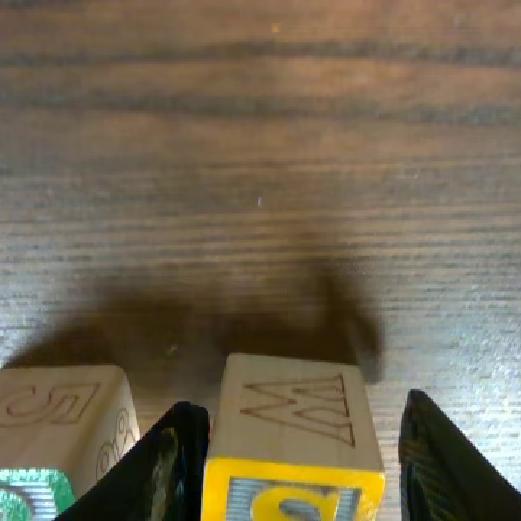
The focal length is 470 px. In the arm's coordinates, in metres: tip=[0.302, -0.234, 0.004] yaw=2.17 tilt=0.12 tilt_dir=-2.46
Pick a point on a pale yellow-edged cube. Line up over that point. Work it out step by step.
Pale yellow-edged cube: pixel (294, 465)
Going straight down, the gripper lands at: (282, 427)
Offset right in the picture ~ 0.002 m
Offset up in the picture ~ 0.007 m, ignoring height (the point only appears below the landing spot because of the viewpoint)
Picture right, in the arm's axes = (cos(yaw), sin(yaw)) = (cos(2.17), sin(2.17)) = (-0.564, 0.826)
Picture up, in the arm's axes = (-sin(yaw), cos(yaw)) = (-0.826, -0.564)
Move = offset right * picture right + offset up * picture up = 0.002 * (-0.564, 0.826) + 0.007 * (-0.826, -0.564) = (-0.007, -0.002) m
Target = tip + move = (0.302, -0.234) + (-0.007, -0.002) = (0.295, -0.236) m
Distance to move = sqrt((-0.007)**2 + (-0.002)**2) = 0.007 m
Already lined up (within 0.02 m)? 0.007 < 0.02, so yes
